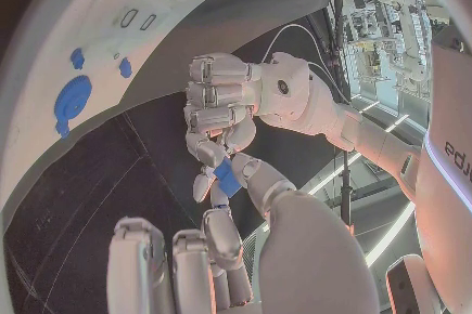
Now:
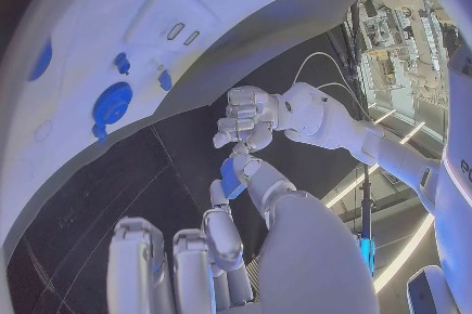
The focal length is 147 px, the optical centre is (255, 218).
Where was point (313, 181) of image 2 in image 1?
[294, 169]
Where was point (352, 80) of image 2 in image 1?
[332, 66]
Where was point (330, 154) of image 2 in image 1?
[311, 140]
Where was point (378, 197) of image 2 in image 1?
[359, 185]
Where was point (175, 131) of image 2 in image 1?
[150, 119]
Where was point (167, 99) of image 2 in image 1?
[132, 86]
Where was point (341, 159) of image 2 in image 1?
[321, 146]
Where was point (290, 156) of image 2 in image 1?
[269, 143]
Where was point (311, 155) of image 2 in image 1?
[292, 142]
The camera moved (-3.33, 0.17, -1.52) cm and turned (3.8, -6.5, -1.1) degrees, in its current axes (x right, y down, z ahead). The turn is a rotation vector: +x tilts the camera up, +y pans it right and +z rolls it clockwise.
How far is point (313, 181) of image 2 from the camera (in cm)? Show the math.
Same point in image 1: (294, 169)
Lens distortion: too large to triangulate
Estimated depth ≈ 115.4 cm
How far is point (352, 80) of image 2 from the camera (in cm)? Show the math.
Same point in image 1: (332, 66)
Lens distortion: too large to triangulate
Estimated depth ≈ 44.1 cm
